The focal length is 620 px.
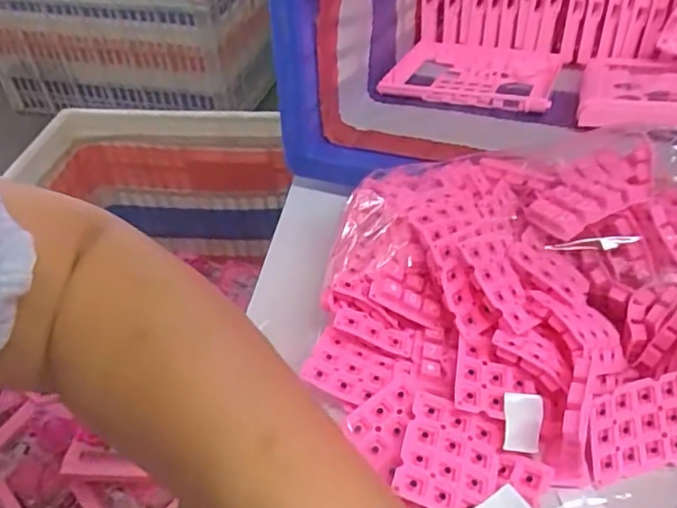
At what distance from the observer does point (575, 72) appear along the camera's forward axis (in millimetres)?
652

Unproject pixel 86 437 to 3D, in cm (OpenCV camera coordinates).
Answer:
(-34.7, 25.4, 87.9)

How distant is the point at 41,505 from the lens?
87.2cm

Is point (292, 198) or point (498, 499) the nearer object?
point (498, 499)

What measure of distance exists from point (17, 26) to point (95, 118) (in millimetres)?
957

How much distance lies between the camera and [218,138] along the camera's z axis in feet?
3.886

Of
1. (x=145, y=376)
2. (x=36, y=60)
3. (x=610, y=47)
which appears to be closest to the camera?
(x=145, y=376)

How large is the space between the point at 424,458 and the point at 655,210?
7.53 inches

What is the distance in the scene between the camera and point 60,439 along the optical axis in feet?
3.008

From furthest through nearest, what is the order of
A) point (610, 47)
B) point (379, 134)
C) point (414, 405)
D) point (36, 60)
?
point (36, 60) → point (610, 47) → point (379, 134) → point (414, 405)

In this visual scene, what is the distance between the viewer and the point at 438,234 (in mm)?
357

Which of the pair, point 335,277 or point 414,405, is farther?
point 335,277

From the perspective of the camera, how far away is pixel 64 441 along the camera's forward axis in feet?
3.014

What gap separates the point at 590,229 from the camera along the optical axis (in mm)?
346

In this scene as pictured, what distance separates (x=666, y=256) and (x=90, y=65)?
193.4 centimetres

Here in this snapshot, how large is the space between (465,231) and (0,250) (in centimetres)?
23.2

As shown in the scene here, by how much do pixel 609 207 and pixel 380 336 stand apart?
0.154m

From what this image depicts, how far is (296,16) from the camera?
0.477m

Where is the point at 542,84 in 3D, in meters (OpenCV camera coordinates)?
(0.215, -0.179, 0.635)

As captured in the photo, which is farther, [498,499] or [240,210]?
[240,210]

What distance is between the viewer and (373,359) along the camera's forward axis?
1.232ft

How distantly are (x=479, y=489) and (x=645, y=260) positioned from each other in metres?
0.170

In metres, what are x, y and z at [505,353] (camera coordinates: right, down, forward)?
(0.091, 0.054, 0.330)
